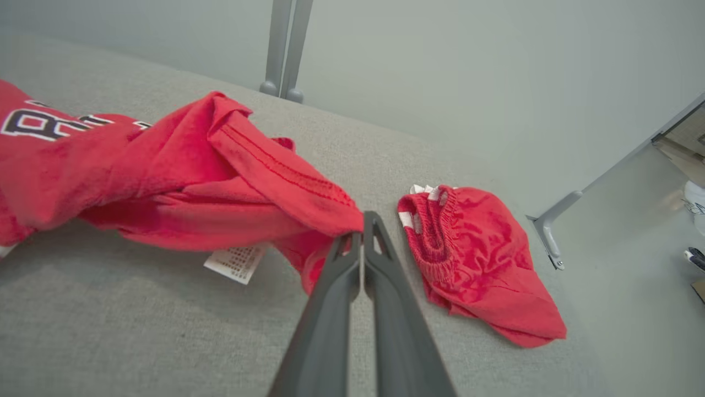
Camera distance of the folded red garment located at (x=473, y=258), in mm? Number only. 266
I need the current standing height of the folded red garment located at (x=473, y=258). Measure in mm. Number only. 46
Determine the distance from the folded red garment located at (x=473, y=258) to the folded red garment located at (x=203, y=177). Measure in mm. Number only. 244
